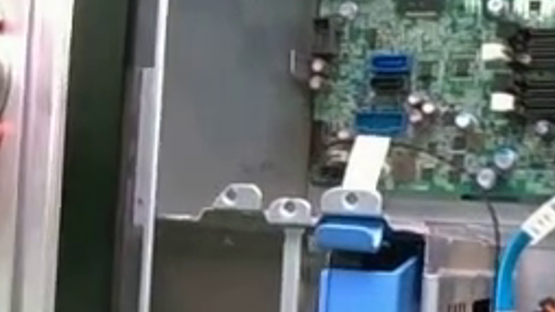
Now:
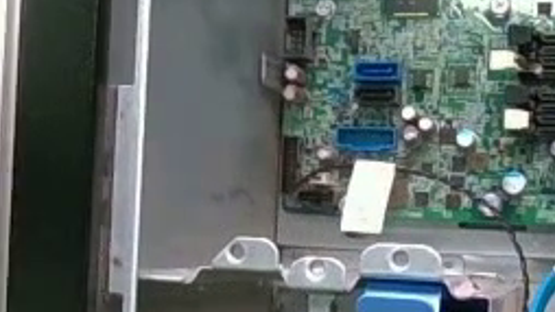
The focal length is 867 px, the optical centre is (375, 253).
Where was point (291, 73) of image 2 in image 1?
[317, 66]
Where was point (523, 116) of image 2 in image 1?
[508, 99]
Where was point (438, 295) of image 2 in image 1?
[380, 228]
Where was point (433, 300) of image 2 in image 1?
[375, 231]
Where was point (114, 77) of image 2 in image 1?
[139, 62]
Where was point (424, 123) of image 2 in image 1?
[428, 107]
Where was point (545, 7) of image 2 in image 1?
[535, 5]
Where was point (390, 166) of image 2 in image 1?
[385, 140]
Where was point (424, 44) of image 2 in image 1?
[431, 39]
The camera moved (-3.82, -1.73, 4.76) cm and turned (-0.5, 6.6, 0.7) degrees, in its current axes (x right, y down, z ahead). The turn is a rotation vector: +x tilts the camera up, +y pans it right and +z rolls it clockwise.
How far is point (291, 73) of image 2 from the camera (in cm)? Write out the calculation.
Same point in image 1: (317, 66)
Lens distortion: small
With the camera's turn undone = (317, 66) rotated by (0.5, -6.6, -0.7) degrees = (213, 57)
Disparity in x = 213 − 291 = -78 px
Pixels from centre = 213 − 375 = -162 px
Depth = (focal length × move right − pixels from centre × move ahead) / disparity = (867 × (-3.82) − (-162) × 4.76) / (-78) = (-3311.94 − (-771.12)) / (-78) = -2540.82 / (-78) = 32.6 cm
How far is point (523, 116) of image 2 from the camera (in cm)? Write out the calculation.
Same point in image 1: (508, 99)
Lens distortion: small
With the camera's turn undone = (508, 99) rotated by (0.5, -6.6, -0.7) degrees = (405, 92)
Disparity in x = 405 − 523 = -118 px
Pixels from centre = 405 − 375 = 30 px
Depth = (focal length × move right − pixels from centre × move ahead) / disparity = (867 × (-3.82) − 30 × 4.76) / (-118) = (-3311.94 − 142.8) / (-118) = -3454.74 / (-118) = 29.3 cm
